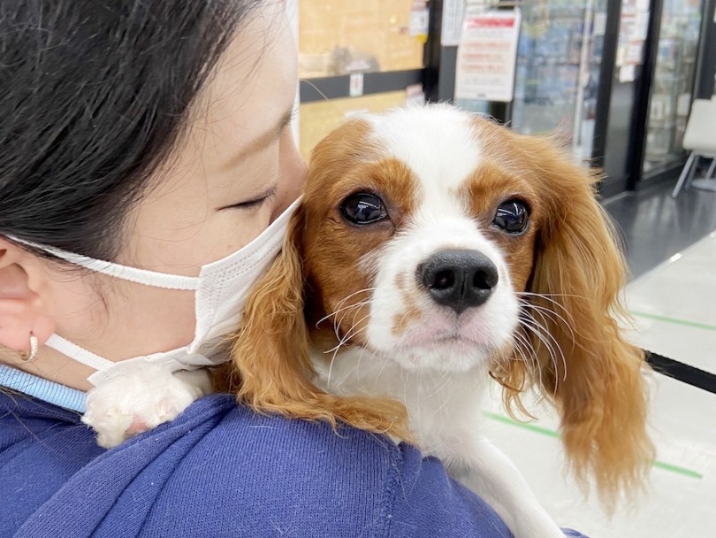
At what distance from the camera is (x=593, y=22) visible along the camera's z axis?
15.9 ft

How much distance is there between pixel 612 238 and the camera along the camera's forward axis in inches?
40.8

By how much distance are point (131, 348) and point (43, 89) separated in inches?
11.4

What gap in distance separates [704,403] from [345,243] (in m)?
1.78

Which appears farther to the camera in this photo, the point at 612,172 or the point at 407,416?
the point at 612,172

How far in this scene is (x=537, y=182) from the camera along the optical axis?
978mm

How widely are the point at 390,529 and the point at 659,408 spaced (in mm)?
1823

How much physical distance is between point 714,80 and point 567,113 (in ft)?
7.36

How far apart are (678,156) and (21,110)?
659 centimetres

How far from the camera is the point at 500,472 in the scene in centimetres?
105

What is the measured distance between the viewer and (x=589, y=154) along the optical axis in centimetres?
513

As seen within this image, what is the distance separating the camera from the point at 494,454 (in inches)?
42.3

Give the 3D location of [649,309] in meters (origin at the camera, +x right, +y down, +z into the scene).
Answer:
(1.23, 0.17, 2.93)

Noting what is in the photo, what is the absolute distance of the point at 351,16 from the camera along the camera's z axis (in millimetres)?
3363

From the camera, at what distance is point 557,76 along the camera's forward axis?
4.96 m

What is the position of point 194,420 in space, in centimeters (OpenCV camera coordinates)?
(-16, 15, 68)

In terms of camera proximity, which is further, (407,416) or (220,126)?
(407,416)

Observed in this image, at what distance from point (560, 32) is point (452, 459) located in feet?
14.5

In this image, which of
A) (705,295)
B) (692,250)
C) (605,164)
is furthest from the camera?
(605,164)

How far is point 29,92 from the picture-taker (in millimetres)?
556

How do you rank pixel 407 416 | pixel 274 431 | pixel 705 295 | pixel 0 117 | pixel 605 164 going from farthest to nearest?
pixel 605 164
pixel 705 295
pixel 407 416
pixel 274 431
pixel 0 117

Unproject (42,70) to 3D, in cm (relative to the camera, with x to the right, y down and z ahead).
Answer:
(-25, -16, 55)
